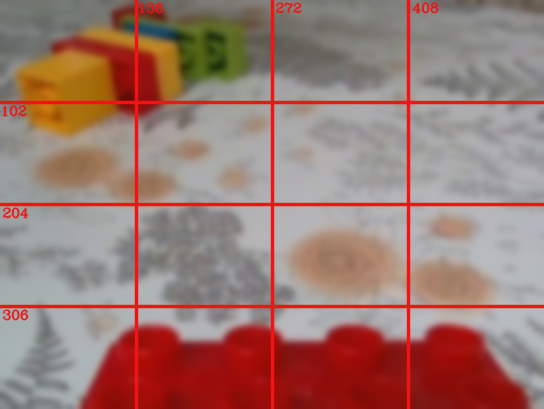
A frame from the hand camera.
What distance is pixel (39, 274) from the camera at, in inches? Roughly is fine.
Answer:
approx. 9 inches
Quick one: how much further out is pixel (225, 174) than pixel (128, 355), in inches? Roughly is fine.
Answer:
approx. 8 inches
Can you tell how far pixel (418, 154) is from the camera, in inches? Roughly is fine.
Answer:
approx. 12 inches
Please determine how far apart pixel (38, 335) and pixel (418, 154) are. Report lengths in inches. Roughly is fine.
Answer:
approx. 8 inches
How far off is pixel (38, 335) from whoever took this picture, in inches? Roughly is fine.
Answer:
approx. 8 inches
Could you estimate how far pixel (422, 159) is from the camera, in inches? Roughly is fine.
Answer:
approx. 12 inches
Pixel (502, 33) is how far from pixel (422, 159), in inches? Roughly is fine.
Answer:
approx. 9 inches
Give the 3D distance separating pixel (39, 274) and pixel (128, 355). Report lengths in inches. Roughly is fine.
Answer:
approx. 6 inches
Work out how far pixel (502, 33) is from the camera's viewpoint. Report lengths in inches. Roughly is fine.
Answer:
approx. 18 inches
